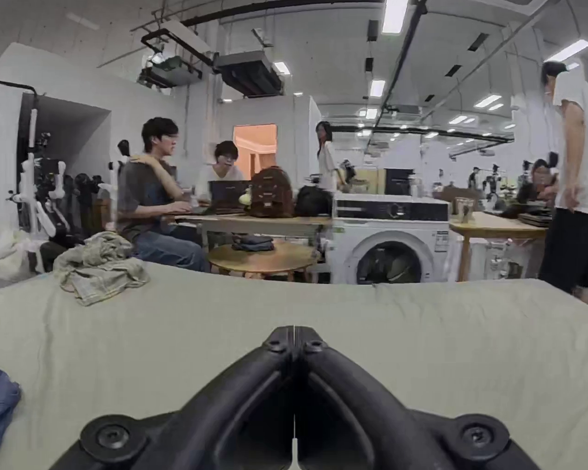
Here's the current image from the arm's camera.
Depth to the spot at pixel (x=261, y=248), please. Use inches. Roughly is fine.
Maybe 75 in.

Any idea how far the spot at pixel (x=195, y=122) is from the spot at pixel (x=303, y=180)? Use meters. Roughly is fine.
I get 2.94 m.

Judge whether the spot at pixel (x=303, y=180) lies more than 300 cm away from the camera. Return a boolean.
True

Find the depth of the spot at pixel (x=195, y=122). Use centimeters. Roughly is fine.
Roughly 554 cm from the viewpoint.

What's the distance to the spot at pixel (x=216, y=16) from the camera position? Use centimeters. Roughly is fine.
I'd estimate 303 cm.

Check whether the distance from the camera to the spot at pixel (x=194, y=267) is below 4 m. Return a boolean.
True

